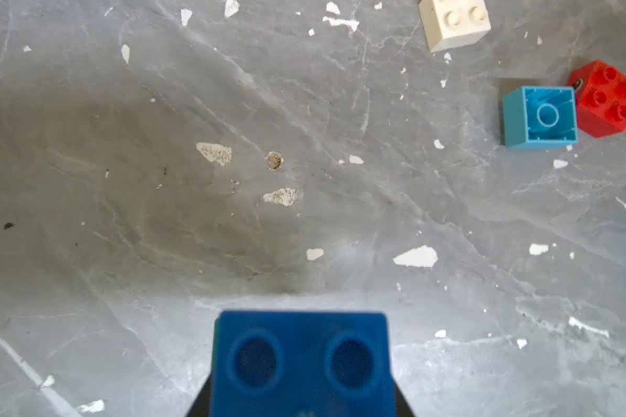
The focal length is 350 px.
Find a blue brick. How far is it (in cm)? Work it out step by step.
Pixel: (301, 412)
Edges: (210, 405), (394, 405)
Apparent span = 394 - 210 = 184 px
Physical span: about 3.3 cm
Distance = focal length * physical span / apparent span = 350 * 3.3 / 184 = 6.3 cm
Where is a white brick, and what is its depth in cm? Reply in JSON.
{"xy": [452, 7], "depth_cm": 21.5}
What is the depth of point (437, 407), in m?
0.206
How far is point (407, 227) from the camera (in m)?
0.217
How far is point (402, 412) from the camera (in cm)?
7.2
